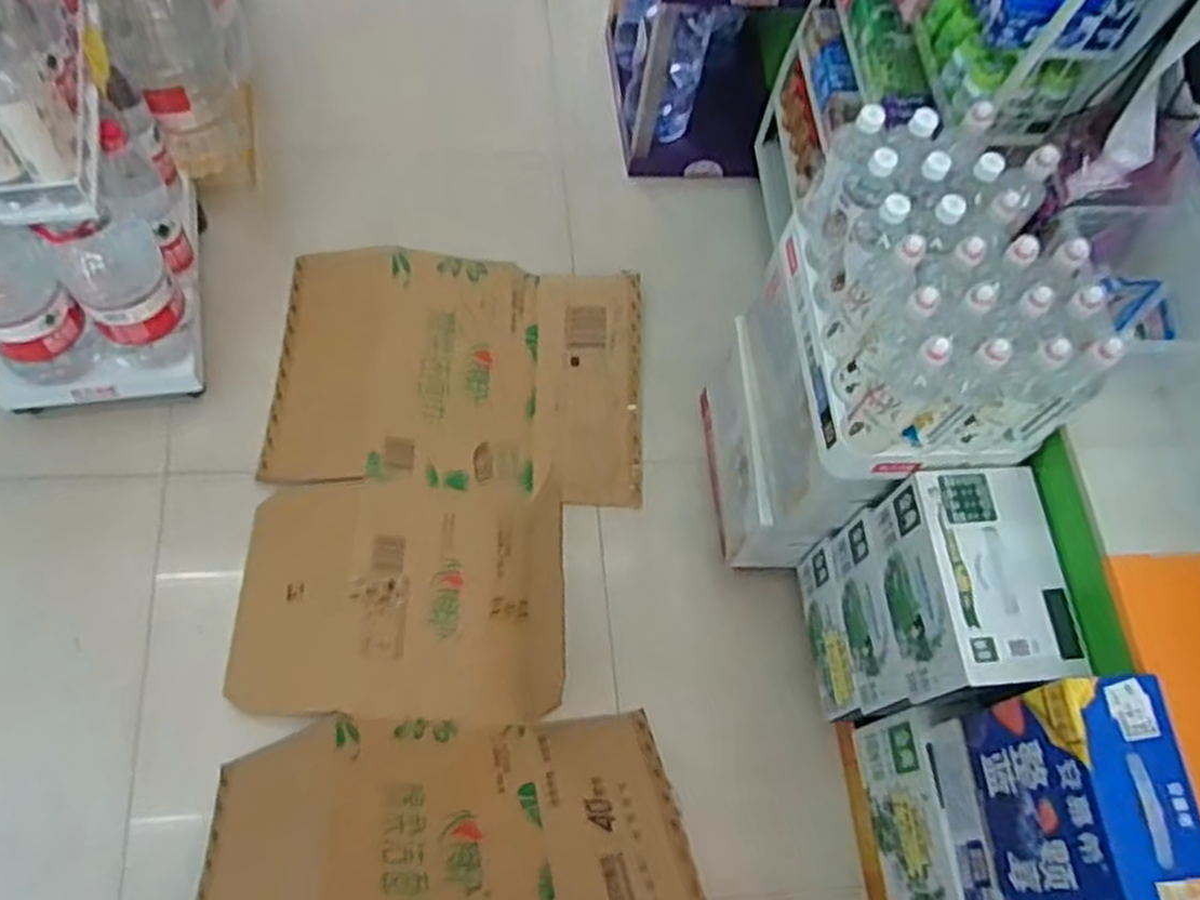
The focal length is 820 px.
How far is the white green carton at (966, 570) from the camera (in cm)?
107.3
